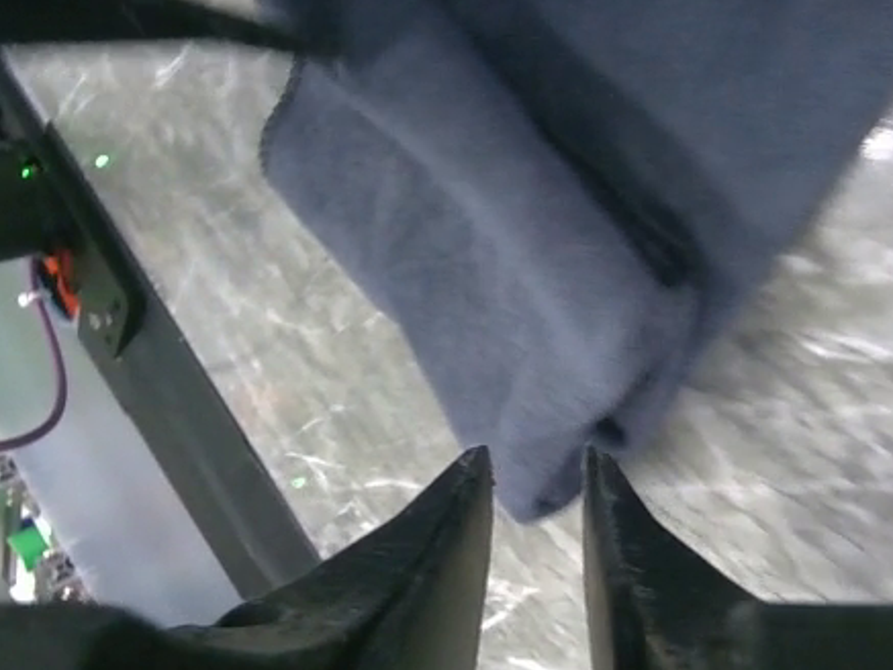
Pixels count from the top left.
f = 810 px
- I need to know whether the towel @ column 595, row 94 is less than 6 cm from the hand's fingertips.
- no
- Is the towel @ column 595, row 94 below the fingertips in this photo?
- no
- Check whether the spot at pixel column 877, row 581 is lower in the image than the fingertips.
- yes
